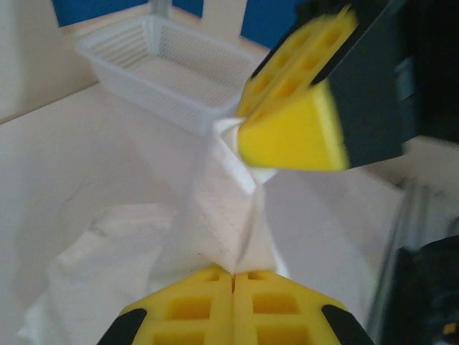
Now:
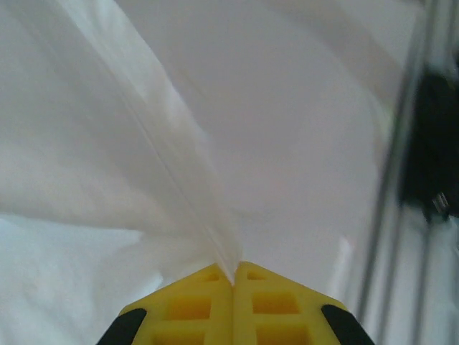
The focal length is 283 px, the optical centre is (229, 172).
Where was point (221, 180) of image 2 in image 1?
hidden
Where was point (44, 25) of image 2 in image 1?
[133, 155]
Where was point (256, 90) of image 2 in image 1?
[276, 238]
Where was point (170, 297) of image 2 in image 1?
on the gripper
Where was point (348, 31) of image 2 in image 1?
[346, 203]
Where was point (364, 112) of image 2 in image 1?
[353, 271]
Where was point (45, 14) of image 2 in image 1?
[135, 147]
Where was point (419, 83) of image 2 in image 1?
[395, 254]
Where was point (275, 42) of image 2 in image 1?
[294, 202]
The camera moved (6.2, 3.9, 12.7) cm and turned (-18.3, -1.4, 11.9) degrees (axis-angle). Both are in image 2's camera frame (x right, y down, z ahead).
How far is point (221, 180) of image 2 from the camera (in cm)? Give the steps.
Same point in image 1: hidden, so can't triangulate
Depth by eye ≈ 29.8 cm
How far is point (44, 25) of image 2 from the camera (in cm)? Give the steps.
Same point in image 1: (133, 155)
Lens distortion: small
Corrected for the turn = (133, 155) rotated by (18.3, 1.4, -11.9) degrees = (124, 82)
Shift in x = 124 - 44 = 80 px
Pixels from centre = 124 - 229 = -105 px
Depth = (focal length × move right - pixels from centre × move ahead) / shift = (283 × 6.2 - (-105) × 12.7) / 80 = (1754.6 - (-1333.5)) / 80 = 3088.1 / 80 = 38.6 cm
